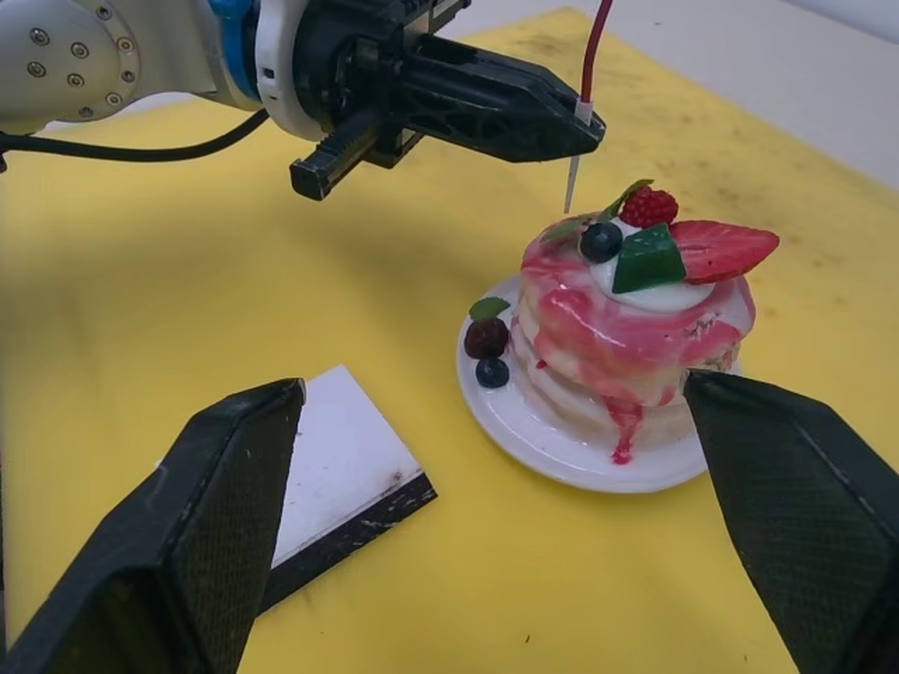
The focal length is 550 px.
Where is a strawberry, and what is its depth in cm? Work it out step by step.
Position in the image: (719, 252)
Endpoints: (681, 252), (770, 252)
Span in the image = 770 − 681 = 89 px
Real span ≈ 2.9 cm
Depth = focal length × real span / span in the image = 550 × 2.9 / 89 = 17.9 cm
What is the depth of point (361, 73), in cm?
18.3
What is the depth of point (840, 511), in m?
0.063
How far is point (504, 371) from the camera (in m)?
0.232
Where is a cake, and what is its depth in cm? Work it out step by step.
Position in the image: (635, 298)
Endpoints: (577, 434), (675, 202)
Span in the image = √((675 − 577)² + (434 − 202)²) = 252 px
Real span ≈ 9.2 cm
Depth = focal length × real span / span in the image = 550 × 9.2 / 252 = 20.1 cm
